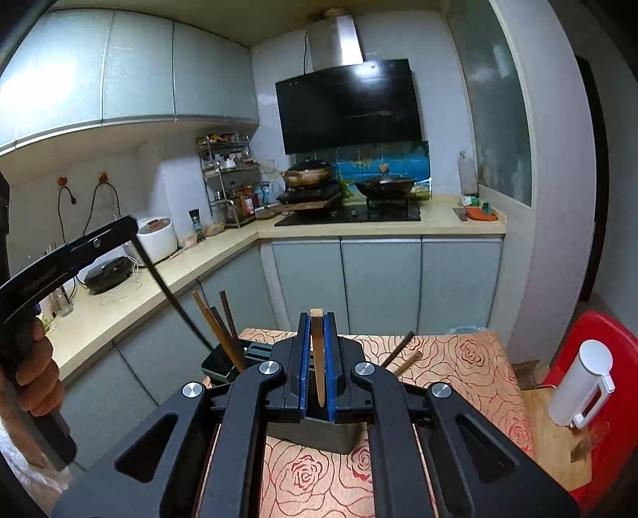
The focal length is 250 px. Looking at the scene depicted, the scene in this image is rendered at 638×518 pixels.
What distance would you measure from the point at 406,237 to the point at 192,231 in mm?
1120

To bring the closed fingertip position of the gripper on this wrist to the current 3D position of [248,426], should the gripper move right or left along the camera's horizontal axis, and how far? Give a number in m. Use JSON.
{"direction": "left", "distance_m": 0.018}

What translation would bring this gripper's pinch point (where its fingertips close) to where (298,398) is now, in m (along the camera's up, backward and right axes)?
(-0.005, 0.063, -0.007)

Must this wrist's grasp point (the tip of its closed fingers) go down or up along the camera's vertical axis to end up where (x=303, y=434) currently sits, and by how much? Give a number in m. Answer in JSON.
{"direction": "down", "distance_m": 0.213}

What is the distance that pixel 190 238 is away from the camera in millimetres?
1201

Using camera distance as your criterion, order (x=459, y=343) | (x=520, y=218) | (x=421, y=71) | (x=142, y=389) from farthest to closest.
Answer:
(x=421, y=71), (x=520, y=218), (x=142, y=389), (x=459, y=343)

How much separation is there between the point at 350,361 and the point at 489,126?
131.8 centimetres

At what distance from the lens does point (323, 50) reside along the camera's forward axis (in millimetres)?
1129

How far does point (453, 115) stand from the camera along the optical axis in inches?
44.13

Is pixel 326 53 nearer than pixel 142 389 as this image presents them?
No

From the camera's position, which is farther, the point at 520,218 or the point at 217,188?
the point at 217,188

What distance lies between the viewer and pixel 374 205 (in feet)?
4.394

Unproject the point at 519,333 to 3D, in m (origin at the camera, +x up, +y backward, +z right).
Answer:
(-0.283, -0.687, 0.794)

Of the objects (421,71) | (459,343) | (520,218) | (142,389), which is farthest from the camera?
(421,71)

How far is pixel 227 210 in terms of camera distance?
1.397 m

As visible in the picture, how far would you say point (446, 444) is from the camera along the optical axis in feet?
0.139

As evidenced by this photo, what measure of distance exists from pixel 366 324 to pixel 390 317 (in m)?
0.139

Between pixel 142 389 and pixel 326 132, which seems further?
pixel 326 132

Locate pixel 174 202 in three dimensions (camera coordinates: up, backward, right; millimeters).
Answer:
(326, -1157, -782)

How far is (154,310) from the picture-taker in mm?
690

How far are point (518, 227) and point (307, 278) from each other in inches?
40.03

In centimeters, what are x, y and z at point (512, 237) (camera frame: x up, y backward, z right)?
(9.5, -74.4, 77.7)

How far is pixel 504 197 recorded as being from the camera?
0.804m

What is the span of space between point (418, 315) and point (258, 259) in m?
0.875

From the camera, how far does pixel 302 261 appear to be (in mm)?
1230

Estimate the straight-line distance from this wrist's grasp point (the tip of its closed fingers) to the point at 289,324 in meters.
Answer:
1.381

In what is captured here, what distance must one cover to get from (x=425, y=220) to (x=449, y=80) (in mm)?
974
